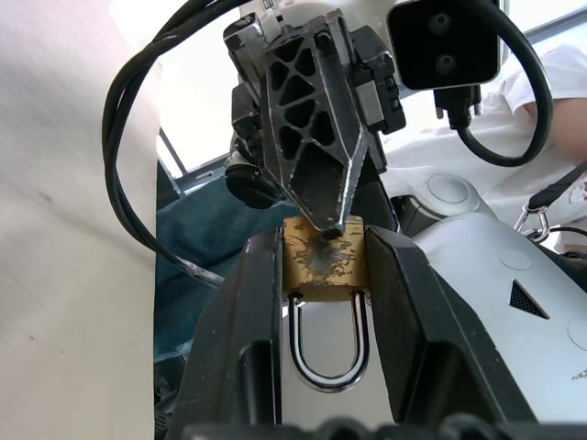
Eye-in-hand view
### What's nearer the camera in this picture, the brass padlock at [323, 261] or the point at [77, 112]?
brass padlock at [323, 261]

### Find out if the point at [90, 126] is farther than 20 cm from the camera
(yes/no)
Yes.

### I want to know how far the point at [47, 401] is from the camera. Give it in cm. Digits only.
15.7

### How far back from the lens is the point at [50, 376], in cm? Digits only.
16.4

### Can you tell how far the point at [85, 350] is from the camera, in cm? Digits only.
19.0

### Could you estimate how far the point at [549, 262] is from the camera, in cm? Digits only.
26.3

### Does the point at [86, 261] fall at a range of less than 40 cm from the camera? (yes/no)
Yes.

